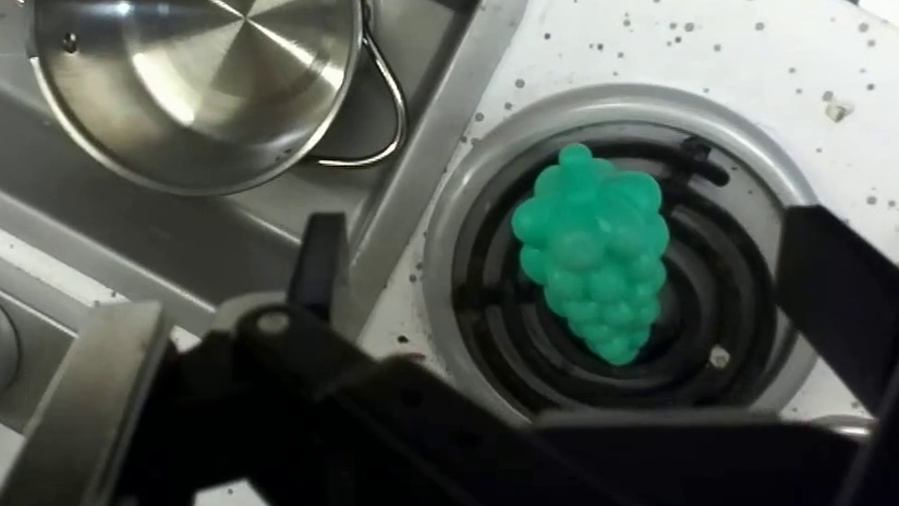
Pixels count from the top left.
From the camera's viewpoint, the farther of the green toy and the silver pot is the silver pot.
The span of the green toy from edge to edge is 4.6 cm.
Going straight from the green toy near <590, 229> to the silver pot near <193, 0> covers 21.6 cm.
